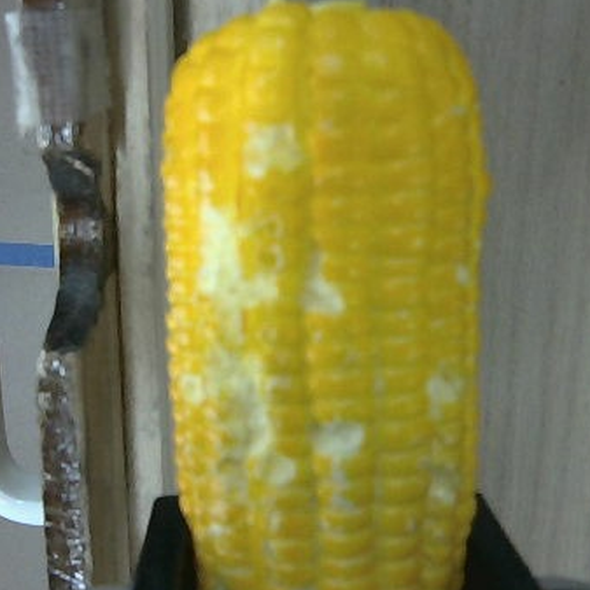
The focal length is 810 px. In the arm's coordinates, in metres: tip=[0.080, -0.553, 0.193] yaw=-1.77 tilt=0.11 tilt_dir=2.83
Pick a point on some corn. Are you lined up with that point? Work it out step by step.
Corn: at (324, 179)
Going straight down, the gripper lands at: (316, 538)
Offset right in the image ≈ -0.001 m
Offset up in the image ≈ 0.075 m
Image right, in the arm's axes = (cos(yaw), sin(yaw)) = (cos(-1.77), sin(-1.77)) = (-0.198, -0.980)
Image up, in the arm's axes = (-sin(yaw), cos(yaw)) = (0.980, -0.198)
Move = offset right × image right + offset up × image up = -0.001 × (-0.198, -0.980) + 0.075 × (0.980, -0.198) = (0.074, -0.014) m
New position = tip + move = (0.080, -0.553) + (0.074, -0.014) = (0.154, -0.567) m
Length of the move = √(0.074² + (-0.014)²) = 0.075 m
Lined up (within 0.02 m)? 0.075 ≥ 0.02, so no
